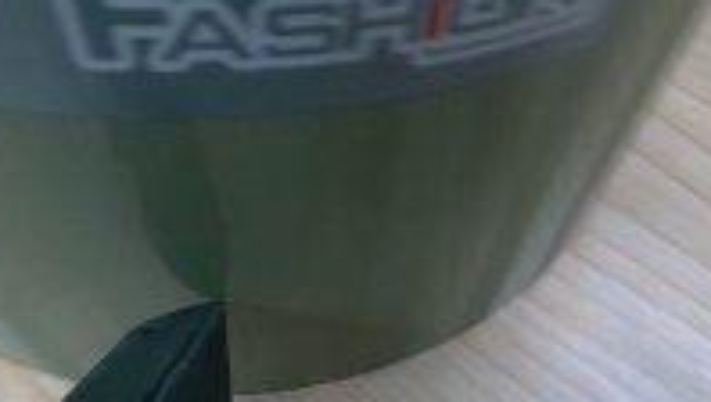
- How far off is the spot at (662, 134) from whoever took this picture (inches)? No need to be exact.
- 7 inches
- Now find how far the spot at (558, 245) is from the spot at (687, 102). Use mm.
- 60 millimeters
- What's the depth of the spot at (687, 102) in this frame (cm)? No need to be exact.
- 17 centimeters
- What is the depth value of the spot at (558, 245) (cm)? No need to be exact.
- 14 centimeters
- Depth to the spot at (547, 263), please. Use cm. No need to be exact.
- 14 centimeters
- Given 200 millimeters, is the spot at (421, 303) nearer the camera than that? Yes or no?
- Yes
